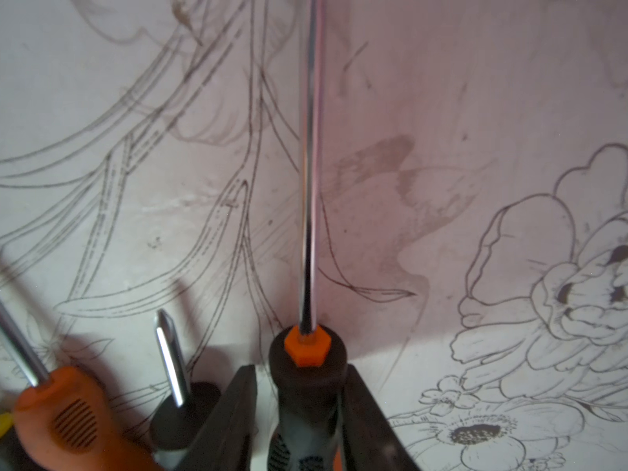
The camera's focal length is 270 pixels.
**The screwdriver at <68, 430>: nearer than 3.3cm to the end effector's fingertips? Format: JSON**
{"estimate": false}

